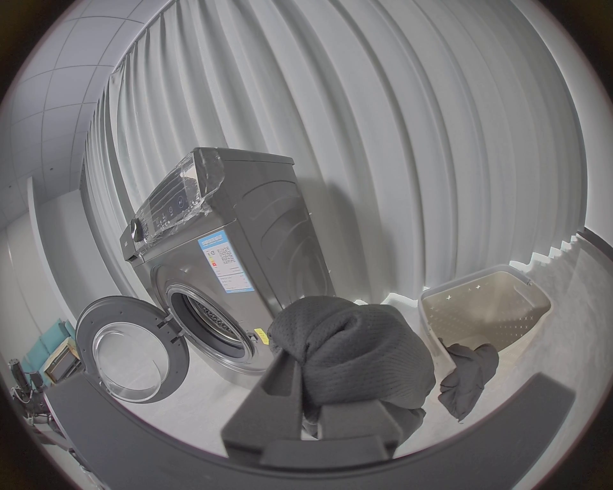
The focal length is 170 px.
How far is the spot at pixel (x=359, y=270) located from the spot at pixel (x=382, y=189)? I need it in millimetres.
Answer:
390 mm
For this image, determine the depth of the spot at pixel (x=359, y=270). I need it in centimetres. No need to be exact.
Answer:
78 cm
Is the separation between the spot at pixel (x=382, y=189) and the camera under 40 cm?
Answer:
nope
